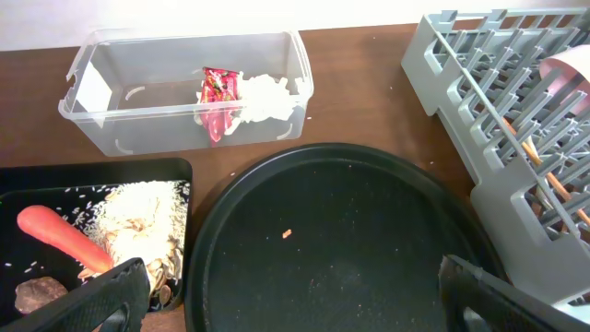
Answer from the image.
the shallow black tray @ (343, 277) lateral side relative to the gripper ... right
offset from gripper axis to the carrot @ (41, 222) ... left by 27.5cm; down by 12.3cm
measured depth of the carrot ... 32.0cm
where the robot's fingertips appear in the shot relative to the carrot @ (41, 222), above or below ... below
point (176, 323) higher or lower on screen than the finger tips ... lower
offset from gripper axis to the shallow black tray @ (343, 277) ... right by 5.5cm; down by 19.8cm
